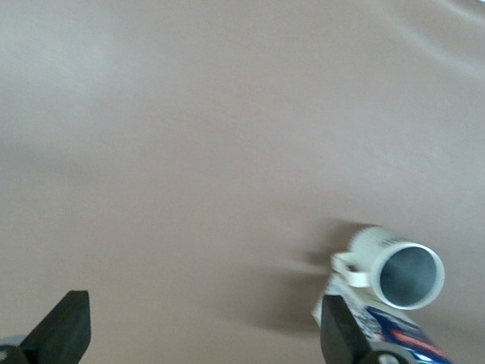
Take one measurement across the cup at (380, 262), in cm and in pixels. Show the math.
True span ≈ 12.3 cm
Opposite edges: (348, 246), (439, 292)
Apparent span = √((439 - 348)² + (292 - 246)²) = 102 px
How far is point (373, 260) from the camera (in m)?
0.48
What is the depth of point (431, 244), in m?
0.57
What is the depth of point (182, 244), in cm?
55.0
